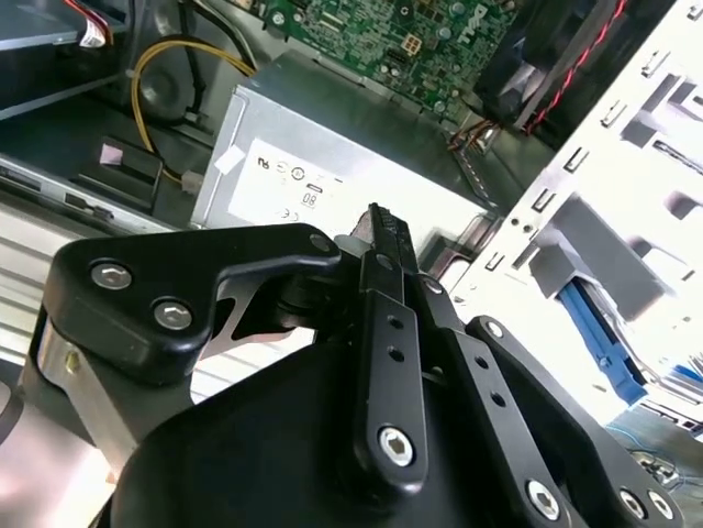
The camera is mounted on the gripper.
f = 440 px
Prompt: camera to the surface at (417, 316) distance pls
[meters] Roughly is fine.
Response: Around 0.12 m.

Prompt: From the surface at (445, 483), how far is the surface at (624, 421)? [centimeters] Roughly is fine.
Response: It comes to 204 cm.

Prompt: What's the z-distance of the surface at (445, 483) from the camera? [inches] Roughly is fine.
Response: It's about 3 in away.

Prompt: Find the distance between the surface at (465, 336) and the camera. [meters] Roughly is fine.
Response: That's 0.10 m.

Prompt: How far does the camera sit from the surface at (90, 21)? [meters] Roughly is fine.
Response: 0.25 m or so.

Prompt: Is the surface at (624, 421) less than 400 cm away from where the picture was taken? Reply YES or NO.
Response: YES.

